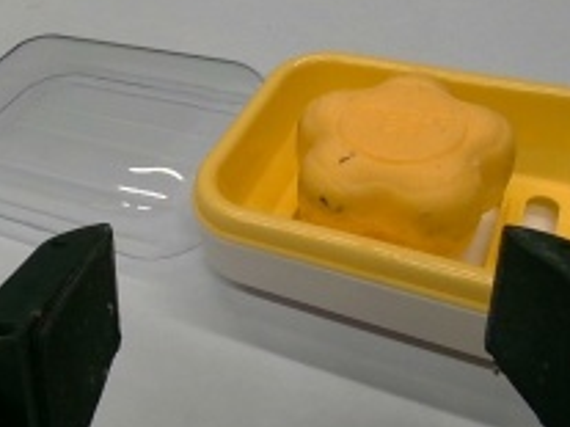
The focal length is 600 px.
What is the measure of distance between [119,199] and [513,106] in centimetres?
14.4

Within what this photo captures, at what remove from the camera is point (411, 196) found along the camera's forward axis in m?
0.160

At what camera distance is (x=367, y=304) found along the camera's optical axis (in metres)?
0.165

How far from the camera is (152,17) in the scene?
0.331 metres

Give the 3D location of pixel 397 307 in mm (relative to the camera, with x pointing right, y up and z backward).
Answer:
(30, -25, -160)

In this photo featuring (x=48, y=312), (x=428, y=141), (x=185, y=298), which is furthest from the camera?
(x=185, y=298)

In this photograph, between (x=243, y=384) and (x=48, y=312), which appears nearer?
(x=48, y=312)

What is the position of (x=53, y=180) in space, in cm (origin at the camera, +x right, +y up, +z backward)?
(-9.4, 1.3, -23.8)

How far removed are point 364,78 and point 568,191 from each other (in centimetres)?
7.9

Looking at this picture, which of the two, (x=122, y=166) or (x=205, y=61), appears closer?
(x=122, y=166)

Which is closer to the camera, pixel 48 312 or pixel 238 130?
pixel 48 312

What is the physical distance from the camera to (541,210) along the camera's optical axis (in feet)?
0.667

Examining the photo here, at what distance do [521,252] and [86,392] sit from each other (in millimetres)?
66

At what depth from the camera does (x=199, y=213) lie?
0.574 feet

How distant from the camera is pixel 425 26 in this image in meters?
0.306

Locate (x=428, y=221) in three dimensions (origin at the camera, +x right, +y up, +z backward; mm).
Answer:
(37, -2, -160)

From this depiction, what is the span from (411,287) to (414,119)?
51 mm

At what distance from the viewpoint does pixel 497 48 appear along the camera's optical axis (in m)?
0.286

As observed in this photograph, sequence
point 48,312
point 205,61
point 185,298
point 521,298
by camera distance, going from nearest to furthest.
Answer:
point 48,312, point 521,298, point 185,298, point 205,61

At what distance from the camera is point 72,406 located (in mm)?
74

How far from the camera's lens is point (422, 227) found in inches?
6.31

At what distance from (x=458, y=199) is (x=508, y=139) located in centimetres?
2.8

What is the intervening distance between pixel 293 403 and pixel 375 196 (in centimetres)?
6.1
